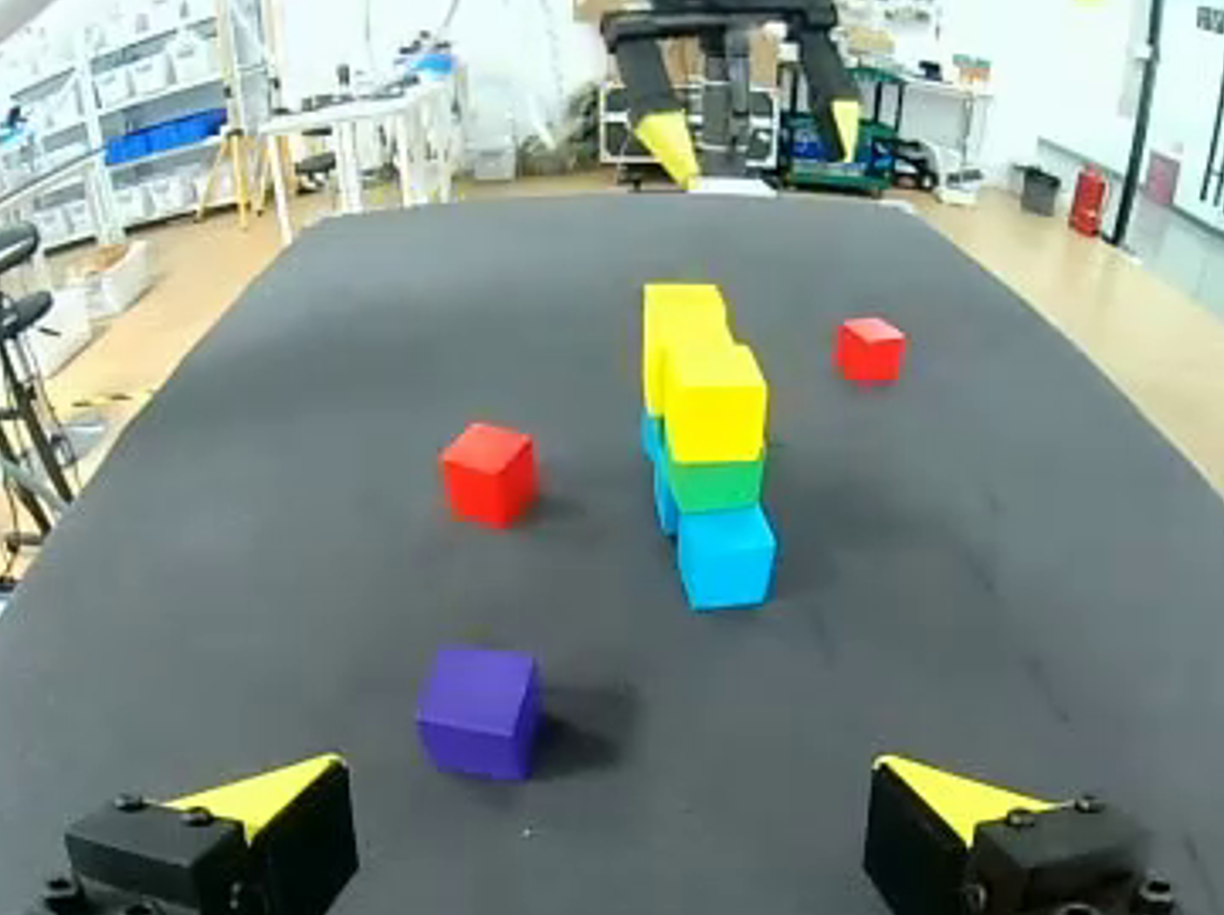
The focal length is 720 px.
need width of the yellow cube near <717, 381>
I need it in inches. Roughly 1.3 inches.
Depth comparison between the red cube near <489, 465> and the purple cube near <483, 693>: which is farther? The red cube is more distant.
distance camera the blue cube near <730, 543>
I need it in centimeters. Its depth is about 25.6 centimeters.
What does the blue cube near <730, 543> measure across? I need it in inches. Probably around 1.4 inches.
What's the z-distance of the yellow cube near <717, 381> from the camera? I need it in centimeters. 22.6 centimeters.
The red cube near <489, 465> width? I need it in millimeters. Looks like 39 millimeters.
